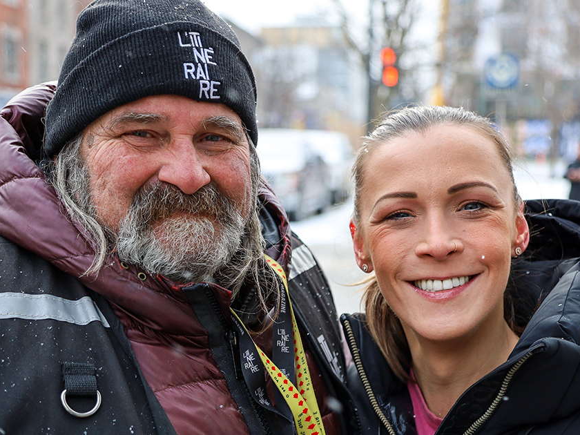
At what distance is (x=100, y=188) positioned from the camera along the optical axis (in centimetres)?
195

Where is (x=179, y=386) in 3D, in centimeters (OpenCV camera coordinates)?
(-29, 45, 171)

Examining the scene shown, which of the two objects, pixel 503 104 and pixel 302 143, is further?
pixel 503 104

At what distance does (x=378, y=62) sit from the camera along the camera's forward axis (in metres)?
14.5

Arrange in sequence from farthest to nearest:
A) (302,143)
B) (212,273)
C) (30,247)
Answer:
(302,143) > (212,273) > (30,247)

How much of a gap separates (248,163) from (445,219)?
2.23 feet

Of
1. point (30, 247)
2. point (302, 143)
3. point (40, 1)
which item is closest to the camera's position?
point (30, 247)

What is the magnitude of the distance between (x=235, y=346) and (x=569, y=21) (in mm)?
25203

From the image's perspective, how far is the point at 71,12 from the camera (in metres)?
29.5

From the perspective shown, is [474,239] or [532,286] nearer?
[474,239]

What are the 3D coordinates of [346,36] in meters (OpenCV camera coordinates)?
(1.34, -4.35, 15.70)

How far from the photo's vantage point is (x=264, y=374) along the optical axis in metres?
1.87

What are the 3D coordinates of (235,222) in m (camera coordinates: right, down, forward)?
(-0.17, 0.02, 2.08)

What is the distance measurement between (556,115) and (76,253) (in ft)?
125

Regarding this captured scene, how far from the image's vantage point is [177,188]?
1932mm

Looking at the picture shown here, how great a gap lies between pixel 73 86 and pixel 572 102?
40.3m

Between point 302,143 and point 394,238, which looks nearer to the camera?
point 394,238

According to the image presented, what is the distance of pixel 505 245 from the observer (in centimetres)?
188

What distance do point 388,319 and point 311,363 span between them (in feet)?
1.05

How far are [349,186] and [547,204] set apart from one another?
685 mm

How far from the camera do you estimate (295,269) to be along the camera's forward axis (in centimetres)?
245

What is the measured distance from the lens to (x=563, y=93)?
33464mm

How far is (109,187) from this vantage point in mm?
1935
